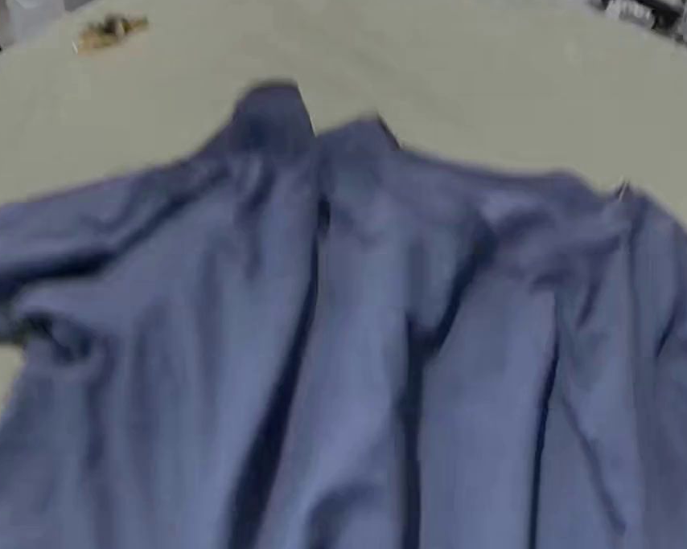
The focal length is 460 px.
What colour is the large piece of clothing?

The piece of clothing is blue.

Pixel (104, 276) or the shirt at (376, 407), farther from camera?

pixel (104, 276)

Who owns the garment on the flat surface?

The photo can't tell us who owns the garment.

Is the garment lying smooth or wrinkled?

The garment is wrinkled, with several folds running down it.

